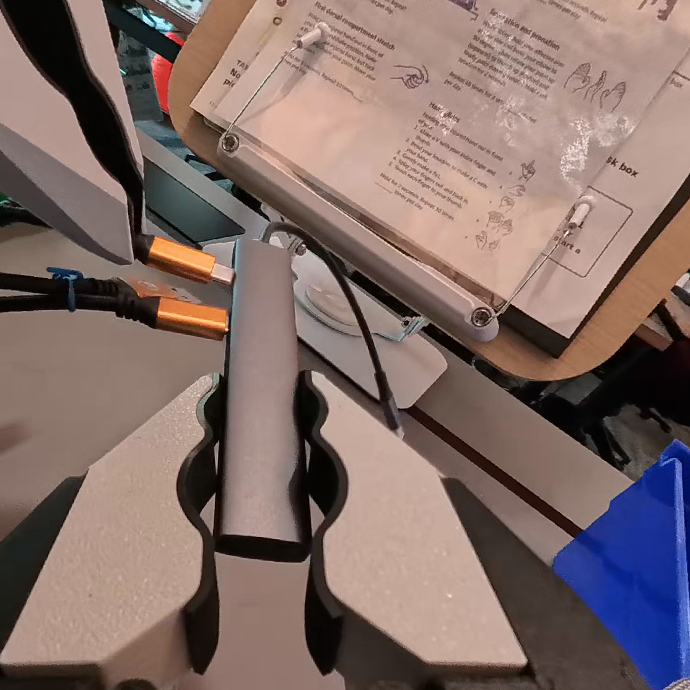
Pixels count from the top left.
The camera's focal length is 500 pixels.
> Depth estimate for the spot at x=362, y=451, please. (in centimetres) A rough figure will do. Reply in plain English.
Along the camera's viewing axis, the spot at x=362, y=451 is 10cm out.
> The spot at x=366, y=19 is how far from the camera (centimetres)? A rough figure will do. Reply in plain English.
The spot at x=366, y=19 has a depth from the camera of 35cm.
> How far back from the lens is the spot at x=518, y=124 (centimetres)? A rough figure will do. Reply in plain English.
The depth of the spot at x=518, y=124 is 34cm.
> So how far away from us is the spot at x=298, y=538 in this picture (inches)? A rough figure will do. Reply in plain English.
Measured from the camera, the spot at x=298, y=538 is 4in away.
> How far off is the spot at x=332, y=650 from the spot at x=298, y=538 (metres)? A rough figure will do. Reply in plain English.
The real-world distance between the spot at x=298, y=538 and the spot at x=332, y=650 is approximately 0.03m.
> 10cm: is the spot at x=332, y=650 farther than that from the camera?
no
